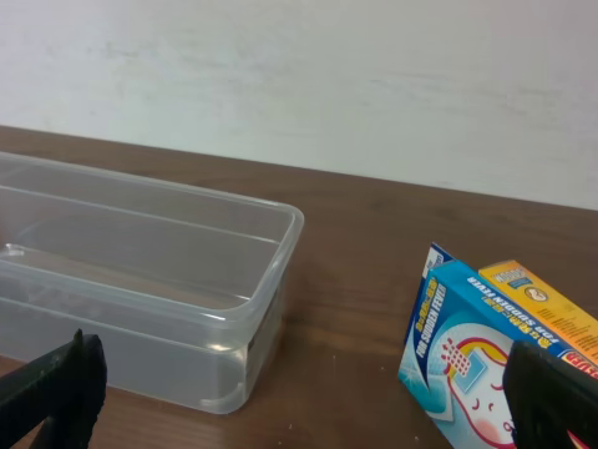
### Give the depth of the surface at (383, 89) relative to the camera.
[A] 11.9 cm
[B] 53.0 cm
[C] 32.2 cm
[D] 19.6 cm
B

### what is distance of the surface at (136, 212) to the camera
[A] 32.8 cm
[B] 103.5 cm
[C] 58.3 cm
A

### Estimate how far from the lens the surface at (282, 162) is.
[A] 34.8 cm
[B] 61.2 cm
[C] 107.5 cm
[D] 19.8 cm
B

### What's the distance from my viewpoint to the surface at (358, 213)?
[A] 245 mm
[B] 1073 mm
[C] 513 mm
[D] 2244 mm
C

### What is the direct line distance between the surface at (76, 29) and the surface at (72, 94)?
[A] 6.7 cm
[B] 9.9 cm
B

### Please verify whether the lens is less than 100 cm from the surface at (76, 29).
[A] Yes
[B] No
A

